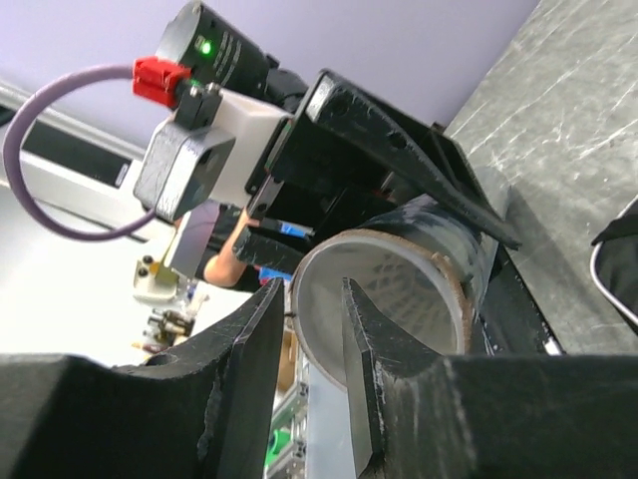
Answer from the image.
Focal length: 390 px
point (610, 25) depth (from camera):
0.43 metres
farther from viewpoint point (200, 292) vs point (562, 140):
point (200, 292)
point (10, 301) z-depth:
2.67 metres
